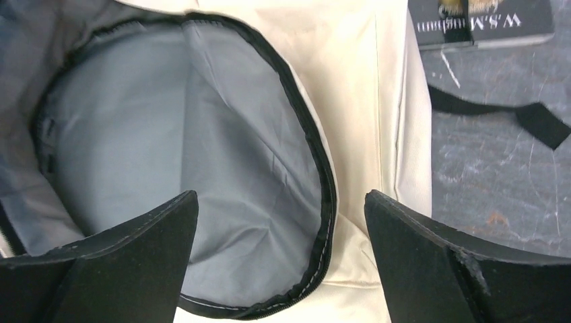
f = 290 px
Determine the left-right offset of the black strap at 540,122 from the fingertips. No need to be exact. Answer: 25 cm right
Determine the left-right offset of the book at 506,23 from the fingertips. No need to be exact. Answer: 22 cm right
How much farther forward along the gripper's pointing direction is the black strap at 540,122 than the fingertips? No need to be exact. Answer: 13 cm
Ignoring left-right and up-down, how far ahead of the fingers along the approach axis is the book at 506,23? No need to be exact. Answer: 20 cm
